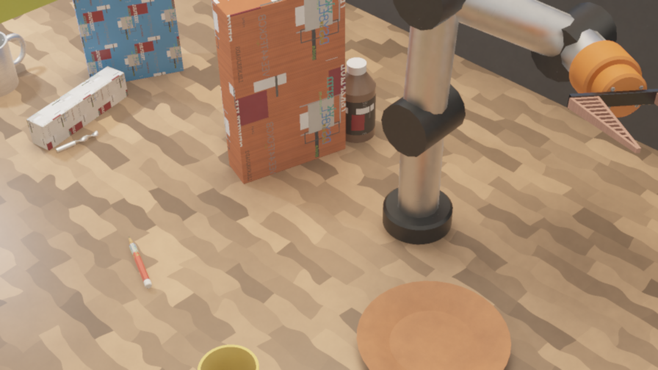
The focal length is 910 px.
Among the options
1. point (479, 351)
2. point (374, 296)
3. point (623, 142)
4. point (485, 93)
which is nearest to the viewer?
point (623, 142)

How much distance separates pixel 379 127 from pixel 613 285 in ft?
1.50

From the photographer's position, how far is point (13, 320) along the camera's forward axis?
1.16 meters

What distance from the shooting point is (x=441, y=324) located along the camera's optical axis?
1143 mm

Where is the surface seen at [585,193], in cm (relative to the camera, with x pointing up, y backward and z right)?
(-1.2, -133.7, 37.6)

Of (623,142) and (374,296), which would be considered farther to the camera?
(374,296)

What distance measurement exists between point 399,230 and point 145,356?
377 millimetres

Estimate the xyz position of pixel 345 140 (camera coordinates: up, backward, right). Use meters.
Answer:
(0.069, -1.415, 0.026)

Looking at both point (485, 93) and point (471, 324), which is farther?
point (485, 93)

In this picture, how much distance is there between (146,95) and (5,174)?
0.28 m

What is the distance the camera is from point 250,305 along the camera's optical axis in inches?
46.35

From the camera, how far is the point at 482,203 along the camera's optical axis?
4.340 feet

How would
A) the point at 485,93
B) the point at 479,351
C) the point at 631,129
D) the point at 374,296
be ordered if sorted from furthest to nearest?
the point at 485,93 > the point at 631,129 > the point at 374,296 > the point at 479,351

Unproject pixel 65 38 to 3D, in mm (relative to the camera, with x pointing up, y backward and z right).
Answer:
(273, -1696, -490)

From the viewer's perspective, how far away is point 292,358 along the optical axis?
111.0cm

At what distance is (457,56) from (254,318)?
69.5 centimetres

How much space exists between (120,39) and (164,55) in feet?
0.27

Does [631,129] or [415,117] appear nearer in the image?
[415,117]

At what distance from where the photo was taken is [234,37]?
120.5 cm

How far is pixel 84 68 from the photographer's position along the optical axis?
1.62 metres

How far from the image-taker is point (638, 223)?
4.217 feet

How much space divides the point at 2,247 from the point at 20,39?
467 mm

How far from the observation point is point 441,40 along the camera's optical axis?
106.3cm
